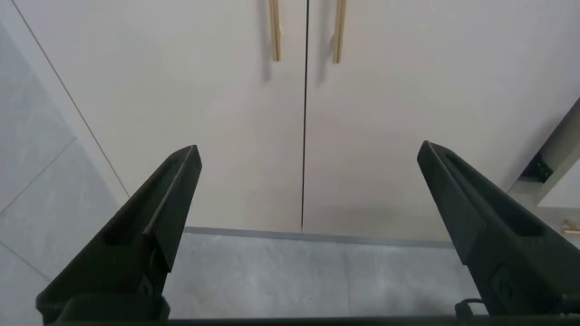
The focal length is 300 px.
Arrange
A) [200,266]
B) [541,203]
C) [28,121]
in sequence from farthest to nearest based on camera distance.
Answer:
[200,266] → [541,203] → [28,121]

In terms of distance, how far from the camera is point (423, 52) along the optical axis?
0.384 meters

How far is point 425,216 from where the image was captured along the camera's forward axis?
24.55 inches

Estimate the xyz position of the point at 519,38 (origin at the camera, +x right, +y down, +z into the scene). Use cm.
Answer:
(28.9, -15.9, 36.6)

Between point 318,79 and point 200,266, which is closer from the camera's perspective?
point 318,79

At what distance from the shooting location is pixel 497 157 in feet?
1.643

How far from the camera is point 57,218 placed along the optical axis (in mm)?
500

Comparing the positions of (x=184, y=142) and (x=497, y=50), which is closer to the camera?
(x=497, y=50)

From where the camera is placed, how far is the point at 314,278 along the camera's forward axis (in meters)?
0.714

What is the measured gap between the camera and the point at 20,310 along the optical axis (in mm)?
448

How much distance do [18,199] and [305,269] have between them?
1.859 ft

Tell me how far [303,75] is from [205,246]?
538 millimetres

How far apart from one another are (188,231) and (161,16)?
0.559m

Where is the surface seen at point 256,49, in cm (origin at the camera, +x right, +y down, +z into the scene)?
(-4.2, -15.5, 39.3)

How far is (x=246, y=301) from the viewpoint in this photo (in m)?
0.681

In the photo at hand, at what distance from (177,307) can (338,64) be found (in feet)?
2.049

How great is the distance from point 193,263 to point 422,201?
1.812 feet

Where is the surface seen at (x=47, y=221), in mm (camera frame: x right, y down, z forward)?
(-396, 92, 484)

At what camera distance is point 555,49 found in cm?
37.4

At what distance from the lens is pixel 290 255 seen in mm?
748

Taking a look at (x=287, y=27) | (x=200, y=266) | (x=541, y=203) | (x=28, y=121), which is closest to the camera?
(x=287, y=27)

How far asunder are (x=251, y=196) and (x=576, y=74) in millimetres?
537

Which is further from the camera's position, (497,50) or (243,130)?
(243,130)
